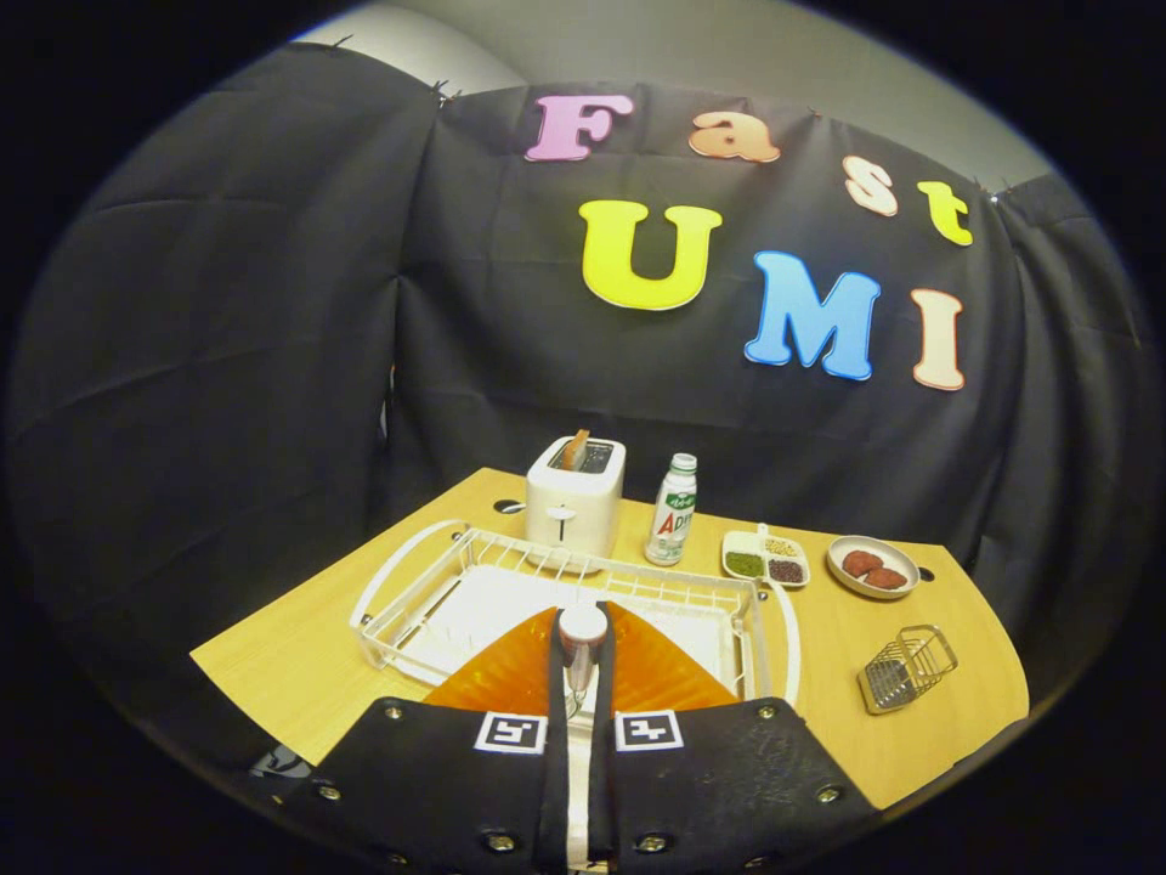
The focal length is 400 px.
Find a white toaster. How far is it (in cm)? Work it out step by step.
Location: (576, 498)
Endpoints: (526, 486), (620, 498)
Apparent size = √((620 − 526)² + (498 − 486)²) = 95 px
Actual size ≈ 12.1 cm
Depth = focal length × actual size / apparent size = 400 × 12.1 / 95 = 50.9 cm
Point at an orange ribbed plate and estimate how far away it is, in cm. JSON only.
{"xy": [511, 678], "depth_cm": 9.0}
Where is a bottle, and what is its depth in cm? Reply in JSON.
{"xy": [672, 512], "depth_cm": 53.7}
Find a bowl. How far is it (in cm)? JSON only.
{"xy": [871, 566], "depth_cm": 53.1}
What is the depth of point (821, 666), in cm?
34.7
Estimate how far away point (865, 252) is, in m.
0.678
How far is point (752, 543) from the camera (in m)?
0.628
